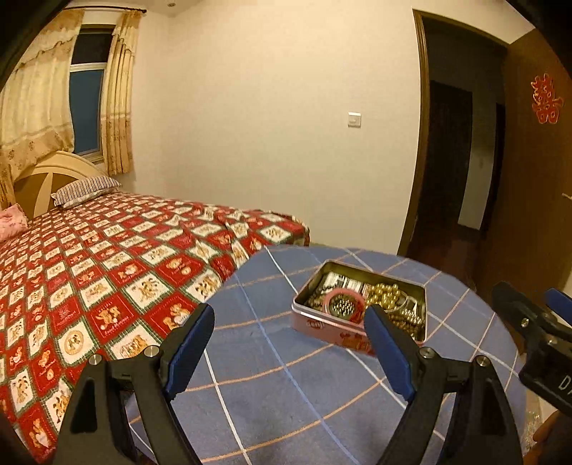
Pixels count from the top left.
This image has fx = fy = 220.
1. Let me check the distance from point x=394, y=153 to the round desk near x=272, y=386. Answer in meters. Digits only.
1.43
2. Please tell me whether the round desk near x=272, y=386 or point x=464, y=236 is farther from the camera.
point x=464, y=236
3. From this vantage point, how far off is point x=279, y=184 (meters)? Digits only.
1.61
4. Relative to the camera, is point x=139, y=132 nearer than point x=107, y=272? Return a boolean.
false
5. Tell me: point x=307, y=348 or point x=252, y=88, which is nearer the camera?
point x=307, y=348
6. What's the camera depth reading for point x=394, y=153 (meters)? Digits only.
1.21
